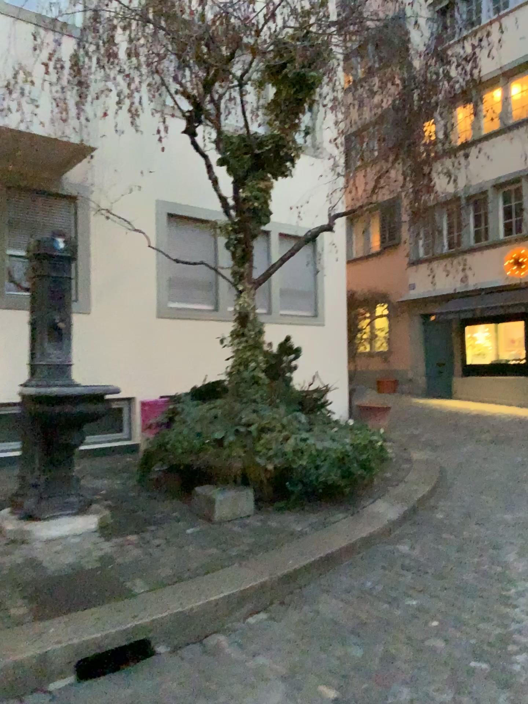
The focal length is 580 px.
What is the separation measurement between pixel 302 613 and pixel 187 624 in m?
0.61

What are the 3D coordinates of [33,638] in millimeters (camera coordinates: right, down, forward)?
(-1025, 1309, 2607)

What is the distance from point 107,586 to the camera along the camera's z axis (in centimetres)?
306

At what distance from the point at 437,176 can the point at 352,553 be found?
2.74 metres

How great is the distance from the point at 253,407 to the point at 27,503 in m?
1.84

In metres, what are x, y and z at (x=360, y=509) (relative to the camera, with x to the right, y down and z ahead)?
(0.77, 1.31, 4.64)

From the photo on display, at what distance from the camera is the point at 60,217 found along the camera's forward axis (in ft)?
14.2

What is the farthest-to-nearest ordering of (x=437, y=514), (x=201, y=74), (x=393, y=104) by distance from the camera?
1. (x=437, y=514)
2. (x=393, y=104)
3. (x=201, y=74)

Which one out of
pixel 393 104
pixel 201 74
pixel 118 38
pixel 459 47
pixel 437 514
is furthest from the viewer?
pixel 437 514

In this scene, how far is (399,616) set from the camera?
301 centimetres

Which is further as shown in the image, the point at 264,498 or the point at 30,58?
the point at 264,498

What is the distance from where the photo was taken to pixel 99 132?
4.12 metres

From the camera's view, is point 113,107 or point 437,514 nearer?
point 113,107

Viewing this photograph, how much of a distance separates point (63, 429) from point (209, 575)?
166 cm

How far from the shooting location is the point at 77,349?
498 centimetres

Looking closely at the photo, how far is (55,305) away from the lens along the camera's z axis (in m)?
4.32

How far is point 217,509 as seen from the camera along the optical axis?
434 centimetres

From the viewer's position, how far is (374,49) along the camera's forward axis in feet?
12.4

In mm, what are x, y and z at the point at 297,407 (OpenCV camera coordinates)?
(290, 533, 4969)

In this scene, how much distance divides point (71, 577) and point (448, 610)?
2013 mm

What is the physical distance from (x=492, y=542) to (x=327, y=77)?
130 inches

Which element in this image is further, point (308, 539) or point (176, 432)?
point (176, 432)

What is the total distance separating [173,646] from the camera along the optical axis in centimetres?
280
